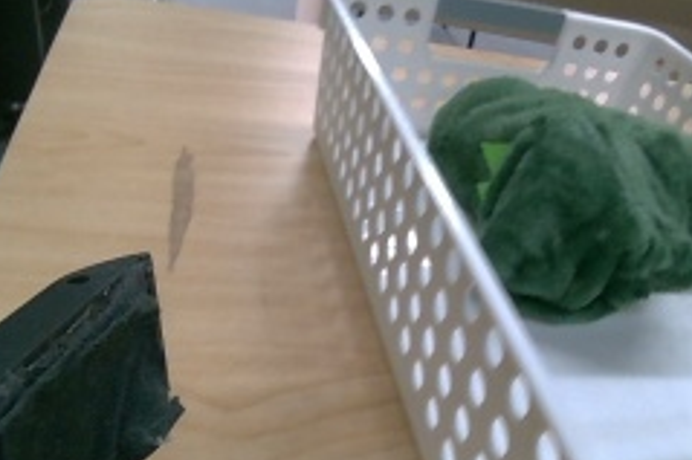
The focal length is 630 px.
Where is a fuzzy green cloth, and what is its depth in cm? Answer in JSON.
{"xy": [595, 198], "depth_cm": 23.8}
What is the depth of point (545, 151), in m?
0.256
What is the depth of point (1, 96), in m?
1.275
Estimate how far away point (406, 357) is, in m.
0.214
